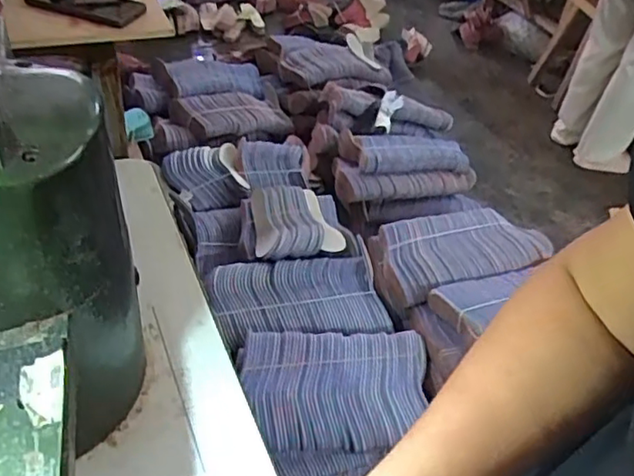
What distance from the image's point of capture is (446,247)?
1509 mm

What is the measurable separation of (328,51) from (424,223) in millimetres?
1070

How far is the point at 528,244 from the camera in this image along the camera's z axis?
61.75 inches

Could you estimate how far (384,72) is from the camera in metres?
2.31

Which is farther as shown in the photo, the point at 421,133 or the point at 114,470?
the point at 421,133

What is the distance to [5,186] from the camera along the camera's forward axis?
39.0cm

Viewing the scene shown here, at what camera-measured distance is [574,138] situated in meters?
2.51

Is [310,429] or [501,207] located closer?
[310,429]

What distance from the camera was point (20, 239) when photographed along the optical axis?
16.65 inches

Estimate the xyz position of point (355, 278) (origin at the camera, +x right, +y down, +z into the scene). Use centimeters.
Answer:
(9.2, 9.8, 147.3)

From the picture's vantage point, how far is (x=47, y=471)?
381 mm

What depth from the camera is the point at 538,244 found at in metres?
1.58

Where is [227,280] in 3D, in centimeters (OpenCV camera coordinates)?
(-21.1, 10.0, 144.0)

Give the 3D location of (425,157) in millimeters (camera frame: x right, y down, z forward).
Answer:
(319, -236, 1799)

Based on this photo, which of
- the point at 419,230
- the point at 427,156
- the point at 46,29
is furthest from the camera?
the point at 427,156

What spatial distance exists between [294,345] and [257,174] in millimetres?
655

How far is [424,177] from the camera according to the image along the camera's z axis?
179.9 centimetres

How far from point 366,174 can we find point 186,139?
0.64 metres

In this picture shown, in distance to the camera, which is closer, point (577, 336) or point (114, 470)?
point (577, 336)

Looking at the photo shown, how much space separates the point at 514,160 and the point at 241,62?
3.877 feet

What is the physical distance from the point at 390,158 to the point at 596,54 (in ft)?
3.72

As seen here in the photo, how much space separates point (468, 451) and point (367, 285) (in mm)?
1119

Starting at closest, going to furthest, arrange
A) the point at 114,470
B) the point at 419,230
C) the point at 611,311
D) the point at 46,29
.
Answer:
the point at 611,311, the point at 114,470, the point at 46,29, the point at 419,230
